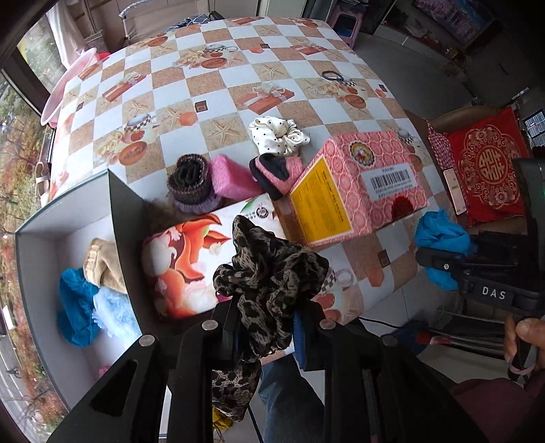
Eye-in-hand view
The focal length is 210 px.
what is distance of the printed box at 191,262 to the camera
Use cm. 19.0 centimetres
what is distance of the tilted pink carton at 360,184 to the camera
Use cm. 13.3 centimetres
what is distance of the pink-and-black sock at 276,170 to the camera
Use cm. 22.8 centimetres
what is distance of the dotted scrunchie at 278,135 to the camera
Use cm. 26.6 centimetres
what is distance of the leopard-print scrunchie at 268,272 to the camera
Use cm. 9.7 centimetres
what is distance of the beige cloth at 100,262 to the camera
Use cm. 18.5 centimetres
